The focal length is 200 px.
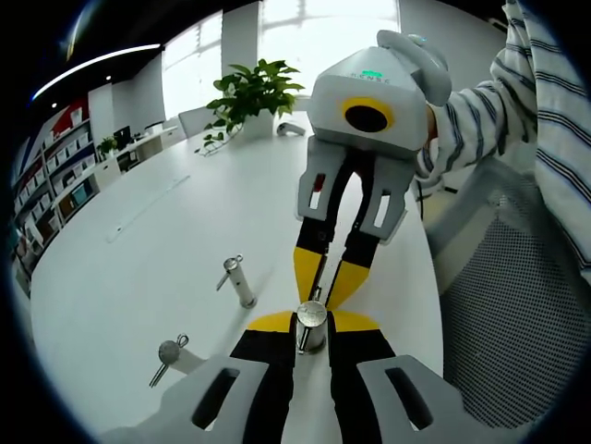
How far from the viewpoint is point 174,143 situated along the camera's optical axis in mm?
2366

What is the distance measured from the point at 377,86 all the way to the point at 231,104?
783 millimetres

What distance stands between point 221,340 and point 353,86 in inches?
8.78

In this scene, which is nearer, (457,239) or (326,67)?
(457,239)

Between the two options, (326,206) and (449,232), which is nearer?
(326,206)

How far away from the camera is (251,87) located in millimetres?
617

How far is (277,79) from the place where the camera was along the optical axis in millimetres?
630

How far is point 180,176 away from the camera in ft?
1.569

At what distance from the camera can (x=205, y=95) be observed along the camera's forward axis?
7.785 ft

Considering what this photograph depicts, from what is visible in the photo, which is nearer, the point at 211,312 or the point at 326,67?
the point at 211,312

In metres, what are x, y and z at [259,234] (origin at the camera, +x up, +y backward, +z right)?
(-0.012, -0.277, -0.072)

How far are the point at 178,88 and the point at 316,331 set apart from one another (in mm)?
4222

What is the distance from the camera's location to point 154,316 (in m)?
0.159

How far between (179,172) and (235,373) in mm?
634

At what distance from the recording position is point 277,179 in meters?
0.420

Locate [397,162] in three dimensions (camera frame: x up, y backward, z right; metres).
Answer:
(0.047, -0.127, 0.065)

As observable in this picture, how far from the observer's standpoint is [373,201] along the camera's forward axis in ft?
0.433
